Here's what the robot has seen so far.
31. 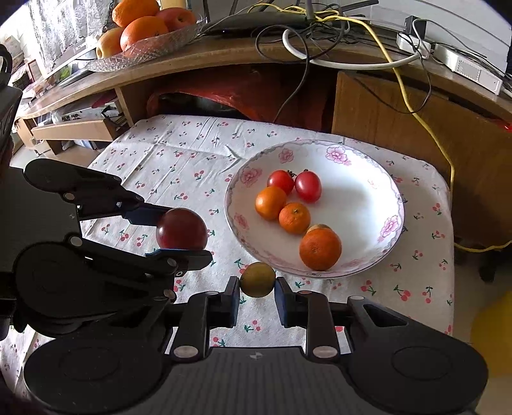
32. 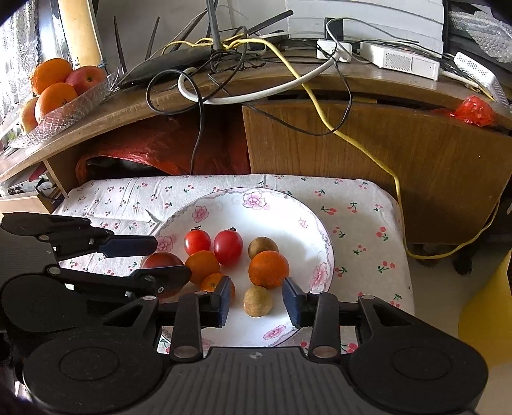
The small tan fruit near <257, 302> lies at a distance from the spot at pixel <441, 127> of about 11.5in.
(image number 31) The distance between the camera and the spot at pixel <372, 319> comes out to 2.9in.
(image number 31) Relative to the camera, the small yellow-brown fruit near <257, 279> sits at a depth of 5.5in.
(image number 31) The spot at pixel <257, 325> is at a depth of 7.6in.
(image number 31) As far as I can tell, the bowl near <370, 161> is 9.8in from the camera.
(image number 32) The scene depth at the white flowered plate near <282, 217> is 9.8in.
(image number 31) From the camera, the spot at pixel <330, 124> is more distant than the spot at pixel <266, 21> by 4.4in.
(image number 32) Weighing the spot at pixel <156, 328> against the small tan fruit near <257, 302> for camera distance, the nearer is the spot at pixel <156, 328>.
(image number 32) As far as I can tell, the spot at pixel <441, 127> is 8.2in from the camera.
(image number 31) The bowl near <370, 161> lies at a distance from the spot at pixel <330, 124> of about 7.9in.
